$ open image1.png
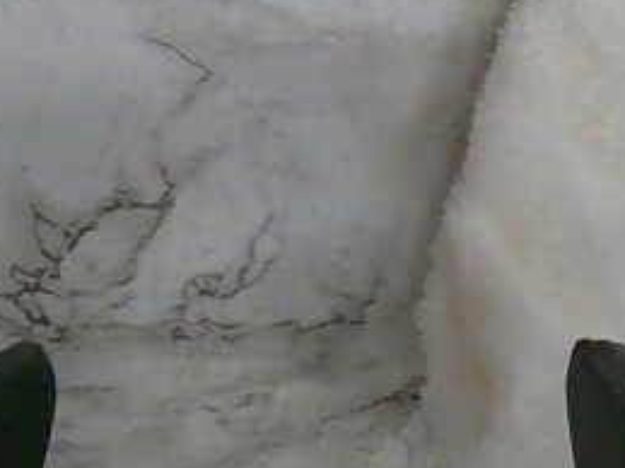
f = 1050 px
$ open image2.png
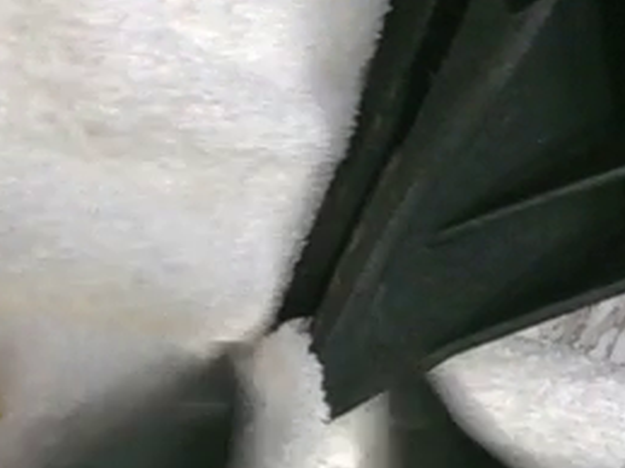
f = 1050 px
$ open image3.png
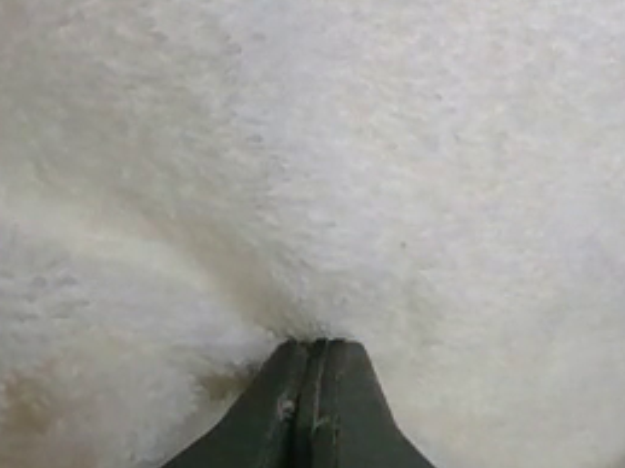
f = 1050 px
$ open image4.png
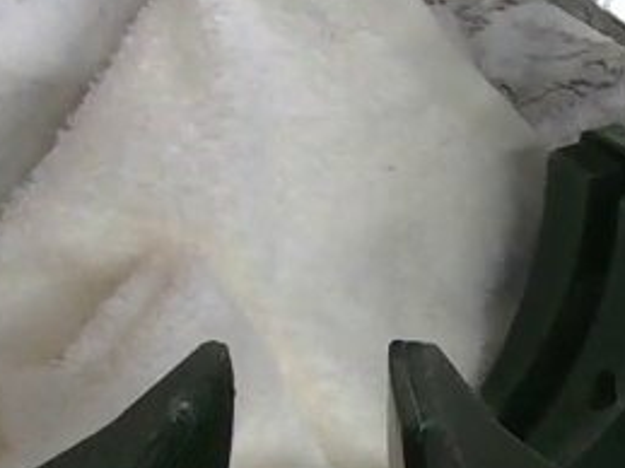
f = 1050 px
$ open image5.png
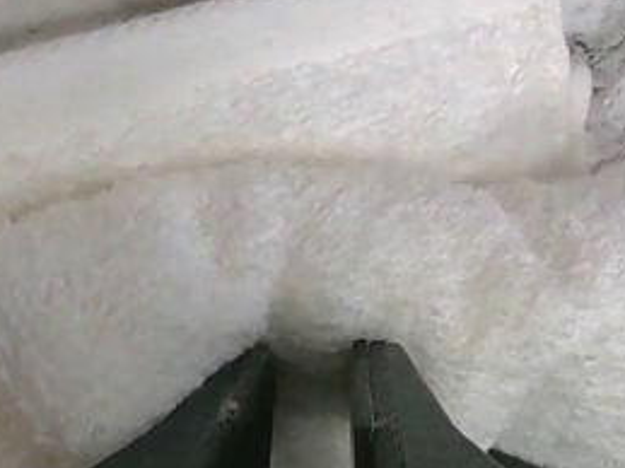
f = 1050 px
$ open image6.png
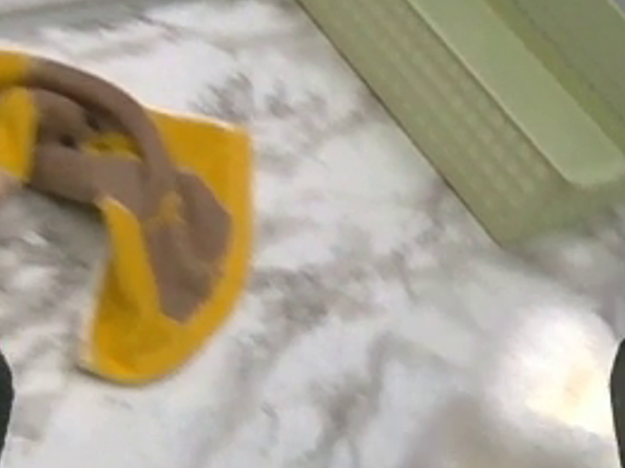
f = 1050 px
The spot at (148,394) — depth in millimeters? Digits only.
519
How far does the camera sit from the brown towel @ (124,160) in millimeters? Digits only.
571
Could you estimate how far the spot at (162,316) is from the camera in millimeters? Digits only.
532
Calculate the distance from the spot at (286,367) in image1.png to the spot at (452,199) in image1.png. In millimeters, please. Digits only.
56
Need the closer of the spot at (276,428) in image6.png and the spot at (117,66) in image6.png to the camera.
spot at (276,428) in image6.png
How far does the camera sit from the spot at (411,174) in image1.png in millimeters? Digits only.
252
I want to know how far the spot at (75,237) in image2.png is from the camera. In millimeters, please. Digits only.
150
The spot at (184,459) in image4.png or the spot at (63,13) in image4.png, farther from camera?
spot at (63,13) in image4.png
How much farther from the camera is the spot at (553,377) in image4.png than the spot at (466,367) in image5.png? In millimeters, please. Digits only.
96
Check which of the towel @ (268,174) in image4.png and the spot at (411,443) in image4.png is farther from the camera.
towel @ (268,174) in image4.png
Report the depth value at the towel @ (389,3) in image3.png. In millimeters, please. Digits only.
145
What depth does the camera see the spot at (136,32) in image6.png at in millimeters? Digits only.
691
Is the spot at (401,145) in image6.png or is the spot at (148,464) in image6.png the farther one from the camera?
spot at (401,145) in image6.png
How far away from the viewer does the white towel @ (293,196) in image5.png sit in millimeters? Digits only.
144
